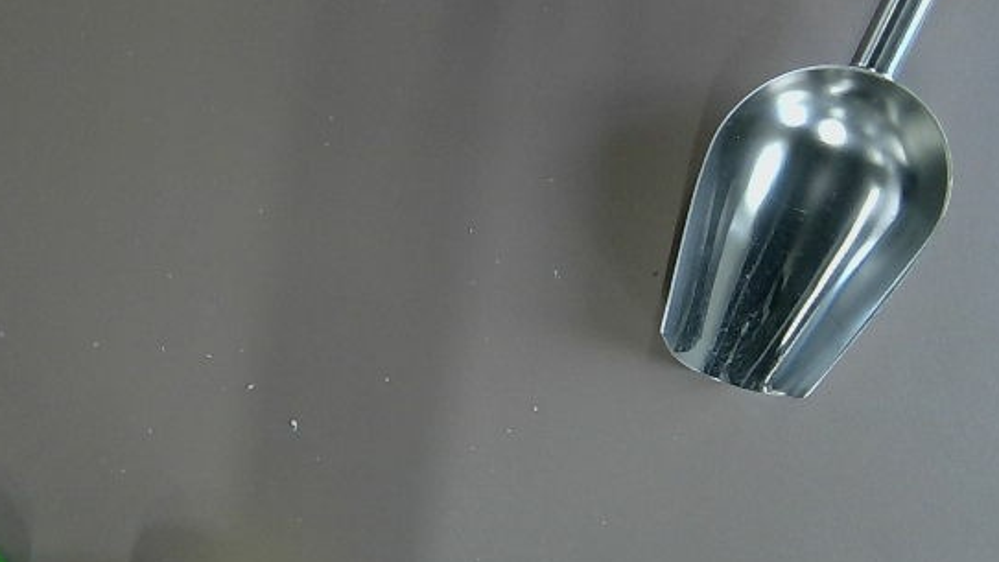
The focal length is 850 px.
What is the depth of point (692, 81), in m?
0.384
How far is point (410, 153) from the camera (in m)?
0.393
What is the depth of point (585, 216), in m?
0.389
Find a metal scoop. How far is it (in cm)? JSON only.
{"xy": [822, 190], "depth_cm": 35.6}
